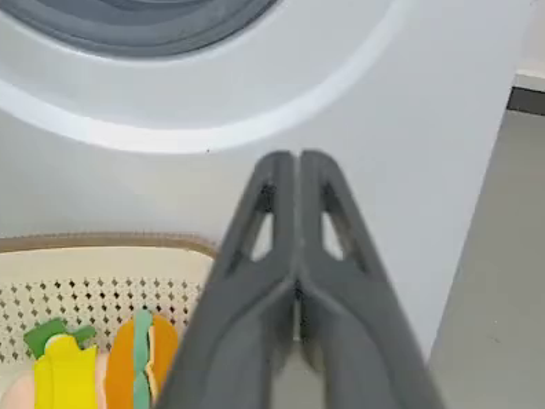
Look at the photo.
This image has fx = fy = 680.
Would you say the spot at pixel <70, 249> sits under 100 cm away from the camera?
=> Yes
Depth to the spot at pixel <121, 240>, please.
=> 60.4 cm
From the spot at pixel <344, 83>, how far is the spot at pixel <121, 240>?
=> 25.8 cm
Can you tell how far the spot at pixel <344, 83> is from the camera?
=> 46.5 cm
Distance of the spot at pixel <70, 249> relative to the spot at pixel <99, 108>?
=> 13.2 cm
